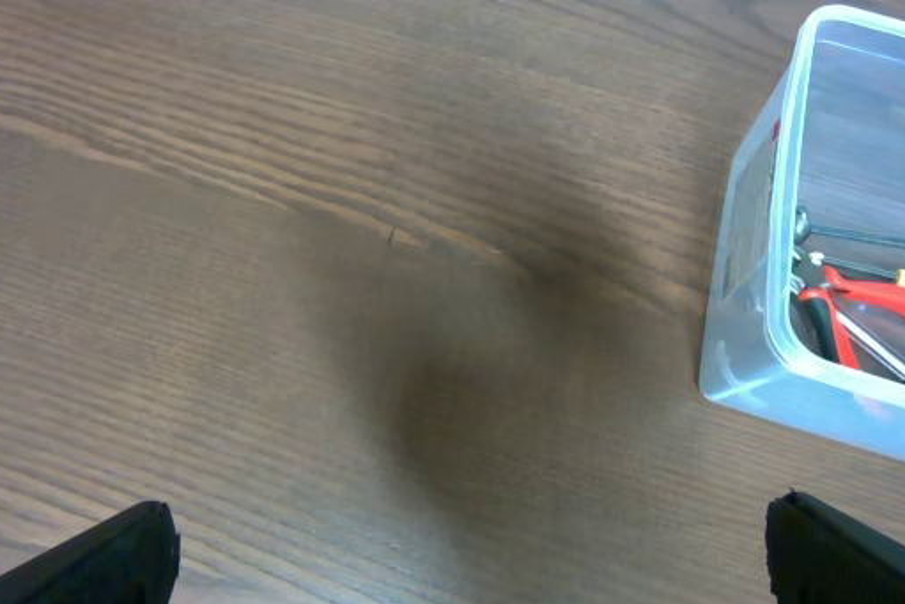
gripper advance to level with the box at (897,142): 254mm.
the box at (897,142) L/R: Right.
